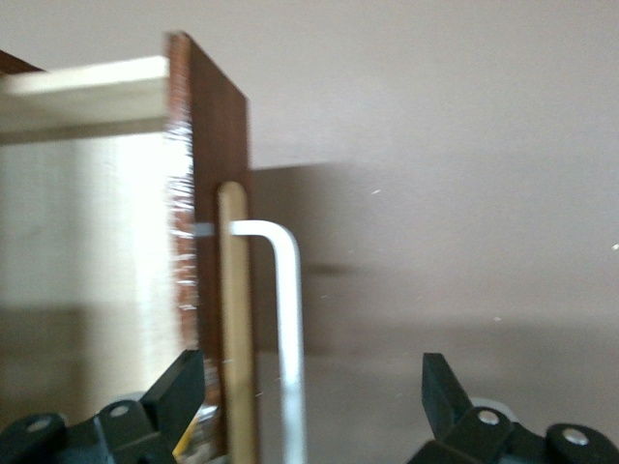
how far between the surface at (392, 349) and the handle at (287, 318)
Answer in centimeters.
15.4 cm.
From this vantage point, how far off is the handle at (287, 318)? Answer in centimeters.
19.7 cm.
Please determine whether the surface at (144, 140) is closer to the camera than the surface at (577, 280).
Yes.
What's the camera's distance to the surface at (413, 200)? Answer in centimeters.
31.4 cm.
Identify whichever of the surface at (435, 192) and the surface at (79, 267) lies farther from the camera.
The surface at (435, 192).
